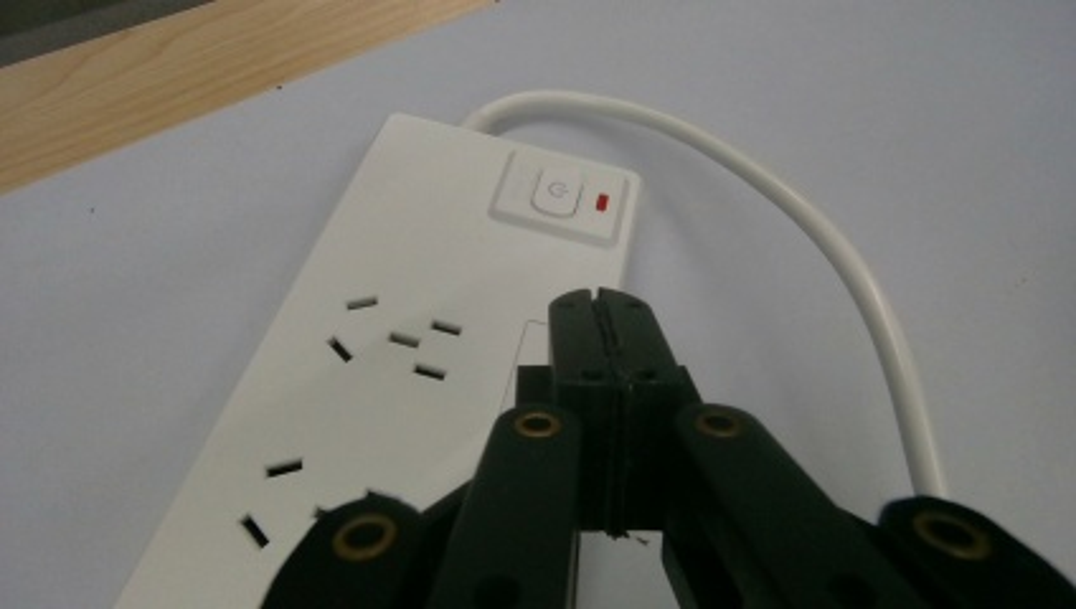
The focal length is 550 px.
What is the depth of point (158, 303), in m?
0.165
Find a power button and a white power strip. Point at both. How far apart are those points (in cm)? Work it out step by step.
Power button: pixel (559, 189), depth ≈ 16.5 cm
White power strip: pixel (480, 224), depth ≈ 15.9 cm
Difference across the image ≈ 2.6 cm
Depth difference = 16.5 - 15.9 = 0.6 cm
Total distance = √(difference across the image² + depth difference²) = √(2.6² + 0.6²) = 2.7 cm
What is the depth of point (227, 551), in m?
0.113
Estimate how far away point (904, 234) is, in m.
0.205
